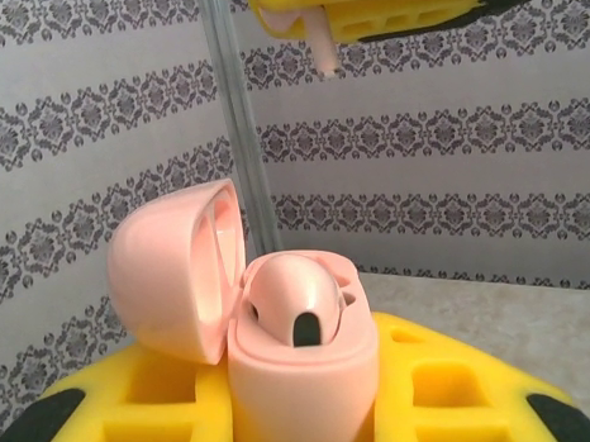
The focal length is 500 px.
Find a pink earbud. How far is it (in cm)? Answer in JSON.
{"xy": [296, 298], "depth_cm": 6.4}
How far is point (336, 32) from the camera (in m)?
0.144
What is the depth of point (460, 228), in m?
0.771
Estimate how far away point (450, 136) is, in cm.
73.4
